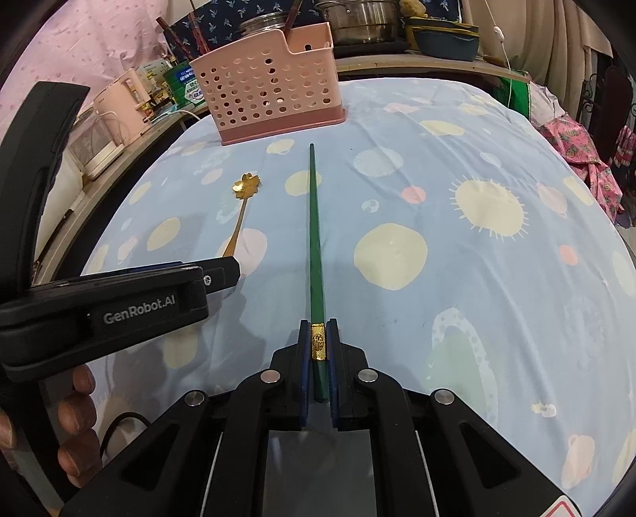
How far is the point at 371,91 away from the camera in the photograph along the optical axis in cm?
34.6

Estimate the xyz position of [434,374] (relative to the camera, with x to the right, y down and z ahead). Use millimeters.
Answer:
(56, 52, 103)

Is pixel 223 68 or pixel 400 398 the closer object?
pixel 400 398

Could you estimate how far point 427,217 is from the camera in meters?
0.157

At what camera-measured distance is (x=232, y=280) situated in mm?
149

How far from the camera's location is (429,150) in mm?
202

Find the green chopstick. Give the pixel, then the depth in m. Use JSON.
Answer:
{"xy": [316, 239], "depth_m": 0.162}

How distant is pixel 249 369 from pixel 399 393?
88 mm

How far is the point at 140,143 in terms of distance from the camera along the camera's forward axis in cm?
44.4

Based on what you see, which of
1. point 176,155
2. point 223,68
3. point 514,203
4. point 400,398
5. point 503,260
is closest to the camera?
point 400,398

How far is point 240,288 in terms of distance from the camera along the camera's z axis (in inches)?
6.18

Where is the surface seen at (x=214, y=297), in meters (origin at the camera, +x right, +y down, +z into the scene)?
(-0.072, 0.021, 0.157)

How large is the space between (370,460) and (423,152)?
241 millimetres

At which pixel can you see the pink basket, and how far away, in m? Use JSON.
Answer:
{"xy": [270, 84], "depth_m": 0.238}

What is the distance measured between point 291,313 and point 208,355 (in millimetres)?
59

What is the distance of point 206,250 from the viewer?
0.618 feet

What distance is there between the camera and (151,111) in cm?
70.0

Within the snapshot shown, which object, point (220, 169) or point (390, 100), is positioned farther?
point (390, 100)

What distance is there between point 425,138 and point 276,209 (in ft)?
0.560
